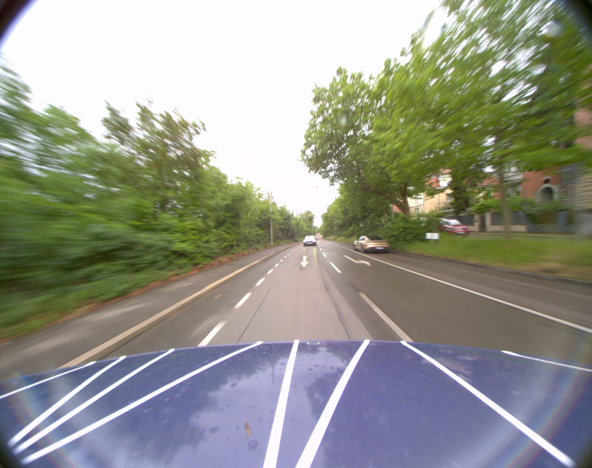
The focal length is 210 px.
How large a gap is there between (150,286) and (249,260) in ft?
22.8

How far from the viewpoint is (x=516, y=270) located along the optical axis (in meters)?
7.22

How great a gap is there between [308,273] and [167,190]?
7.77m

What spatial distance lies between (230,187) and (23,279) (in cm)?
1123

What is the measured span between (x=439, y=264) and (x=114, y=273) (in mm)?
12578

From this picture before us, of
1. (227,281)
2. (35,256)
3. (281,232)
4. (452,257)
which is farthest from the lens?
(281,232)

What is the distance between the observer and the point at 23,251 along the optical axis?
142 inches

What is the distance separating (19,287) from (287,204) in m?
35.7

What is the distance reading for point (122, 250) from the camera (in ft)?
18.1

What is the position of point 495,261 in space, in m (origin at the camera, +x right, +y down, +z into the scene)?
(7.82, 1.01, 8.19)

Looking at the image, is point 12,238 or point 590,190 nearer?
point 12,238

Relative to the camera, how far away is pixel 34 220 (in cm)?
456

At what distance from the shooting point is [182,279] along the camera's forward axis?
24.5 ft

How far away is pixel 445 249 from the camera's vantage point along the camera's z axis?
38.0 ft

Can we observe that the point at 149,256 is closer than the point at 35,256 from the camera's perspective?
No

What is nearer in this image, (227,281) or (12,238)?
(12,238)

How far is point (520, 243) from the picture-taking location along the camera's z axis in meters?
8.47

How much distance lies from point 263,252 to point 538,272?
15649mm

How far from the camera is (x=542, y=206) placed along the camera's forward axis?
17.6m

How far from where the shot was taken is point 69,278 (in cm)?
479

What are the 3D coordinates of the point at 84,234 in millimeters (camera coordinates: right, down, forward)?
(-5447, -40, 5325)

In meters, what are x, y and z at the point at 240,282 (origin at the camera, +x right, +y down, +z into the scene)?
(-2.09, 1.68, 7.65)

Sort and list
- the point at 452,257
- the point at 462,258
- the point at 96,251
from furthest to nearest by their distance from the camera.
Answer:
the point at 452,257
the point at 462,258
the point at 96,251
